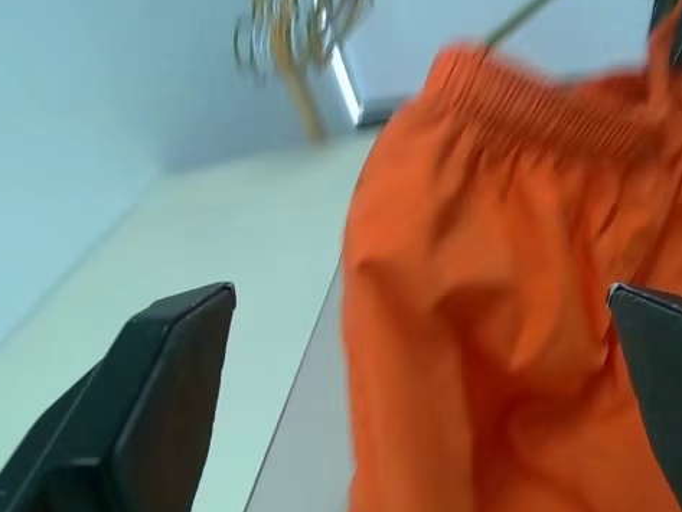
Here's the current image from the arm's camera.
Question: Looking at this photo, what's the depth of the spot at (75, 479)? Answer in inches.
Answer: Approx. 2.4 inches.

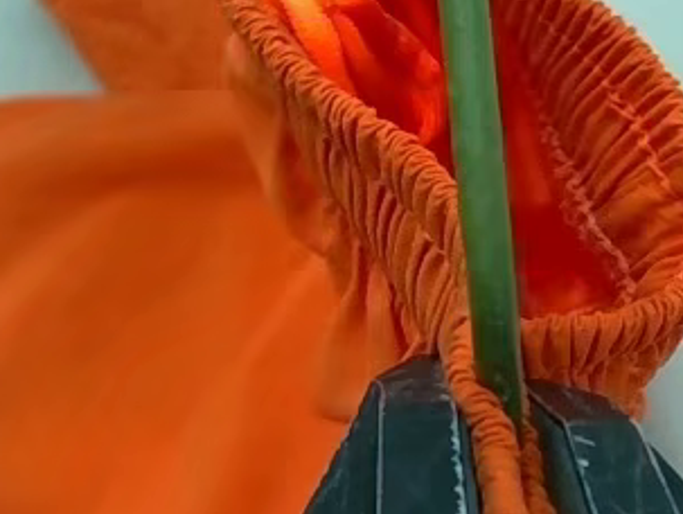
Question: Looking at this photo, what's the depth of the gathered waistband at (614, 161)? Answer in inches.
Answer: Approx. 4.7 inches.

